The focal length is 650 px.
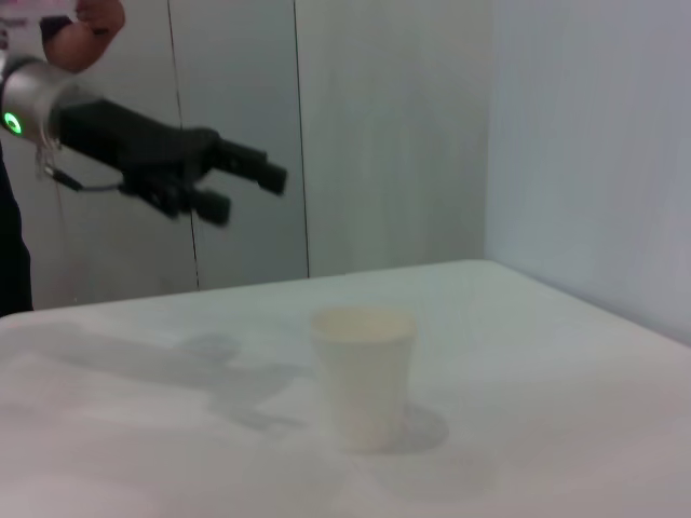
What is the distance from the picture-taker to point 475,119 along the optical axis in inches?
40.64

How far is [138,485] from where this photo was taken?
0.401 m

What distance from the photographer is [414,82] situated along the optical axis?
1.170m

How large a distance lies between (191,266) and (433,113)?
82.5cm

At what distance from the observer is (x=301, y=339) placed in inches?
24.47

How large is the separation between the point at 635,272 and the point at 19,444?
1.838 feet

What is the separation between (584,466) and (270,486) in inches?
7.78

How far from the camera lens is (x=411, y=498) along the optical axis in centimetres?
38.7

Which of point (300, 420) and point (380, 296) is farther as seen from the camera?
point (380, 296)

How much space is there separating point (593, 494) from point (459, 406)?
4.92 inches

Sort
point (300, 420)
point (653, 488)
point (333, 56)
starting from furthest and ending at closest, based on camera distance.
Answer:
point (333, 56) → point (300, 420) → point (653, 488)

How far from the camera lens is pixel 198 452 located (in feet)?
1.425

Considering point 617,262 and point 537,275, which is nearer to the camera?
point 617,262

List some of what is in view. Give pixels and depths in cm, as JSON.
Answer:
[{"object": "cup", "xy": [363, 375], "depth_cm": 40.5}]

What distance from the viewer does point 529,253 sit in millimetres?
817

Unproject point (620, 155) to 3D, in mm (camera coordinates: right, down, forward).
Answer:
(269, -105, 663)

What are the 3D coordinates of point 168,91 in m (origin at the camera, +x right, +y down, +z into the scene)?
(-0.431, -0.398, 1.544)

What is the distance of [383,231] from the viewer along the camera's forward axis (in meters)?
1.337
